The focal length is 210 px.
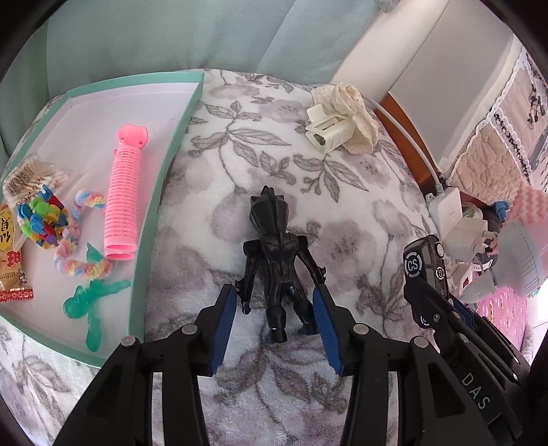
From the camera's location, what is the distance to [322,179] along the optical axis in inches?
7.72

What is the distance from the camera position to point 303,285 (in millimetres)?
146

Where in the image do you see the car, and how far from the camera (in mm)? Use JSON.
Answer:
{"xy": [423, 261], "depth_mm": 121}

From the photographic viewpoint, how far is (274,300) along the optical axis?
4.66 inches

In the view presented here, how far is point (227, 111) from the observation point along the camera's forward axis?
20.8 centimetres

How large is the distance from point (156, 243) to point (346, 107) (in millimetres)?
208

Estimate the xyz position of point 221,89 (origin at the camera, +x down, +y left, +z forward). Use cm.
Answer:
(-19.6, 6.9, 22.7)

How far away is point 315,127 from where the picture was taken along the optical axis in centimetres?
20.5

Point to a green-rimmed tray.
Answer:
[155, 178]

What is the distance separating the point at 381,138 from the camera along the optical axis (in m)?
0.279

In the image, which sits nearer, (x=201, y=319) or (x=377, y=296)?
(x=201, y=319)

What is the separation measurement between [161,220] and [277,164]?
0.375 feet

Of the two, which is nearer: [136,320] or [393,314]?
[136,320]

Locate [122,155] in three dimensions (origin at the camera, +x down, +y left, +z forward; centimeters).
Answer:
(-5.7, 10.7, 11.4)

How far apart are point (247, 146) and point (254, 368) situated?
187mm

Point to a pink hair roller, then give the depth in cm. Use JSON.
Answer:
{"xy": [123, 196], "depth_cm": 10.5}

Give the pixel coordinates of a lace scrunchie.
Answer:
(361,127)

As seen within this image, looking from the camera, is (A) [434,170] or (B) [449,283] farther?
(A) [434,170]

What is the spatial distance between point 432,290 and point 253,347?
0.404ft

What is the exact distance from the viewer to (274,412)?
103 millimetres

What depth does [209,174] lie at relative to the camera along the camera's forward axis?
0.166 meters
